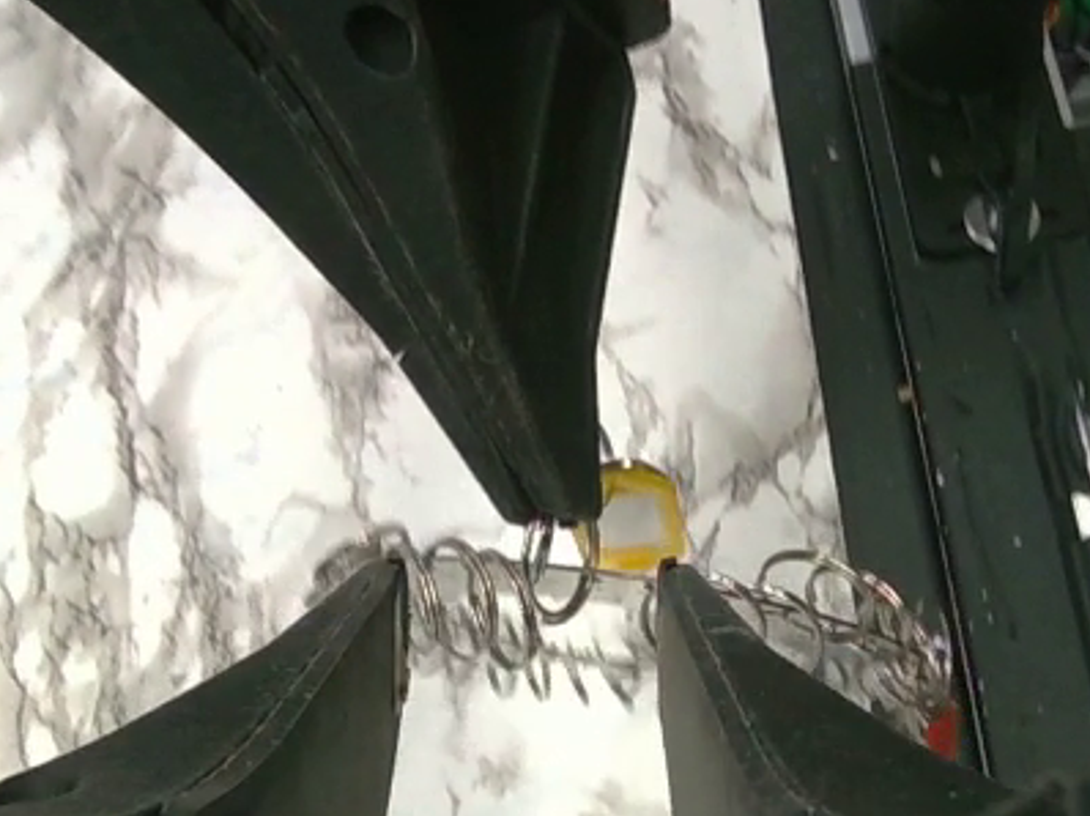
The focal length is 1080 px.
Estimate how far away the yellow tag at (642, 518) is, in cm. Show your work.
Actual size ≈ 2.0 cm
Opposite edges: (639, 574), (646, 468)
Size in pixels = √((646 − 639)² + (574 − 468)²) = 106 px
Depth = focal length × actual size ÷ size in pixels = 1080 × 2.0 ÷ 106 = 20.4 cm
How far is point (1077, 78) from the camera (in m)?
0.480
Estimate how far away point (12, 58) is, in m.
0.592
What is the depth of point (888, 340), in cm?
45.7
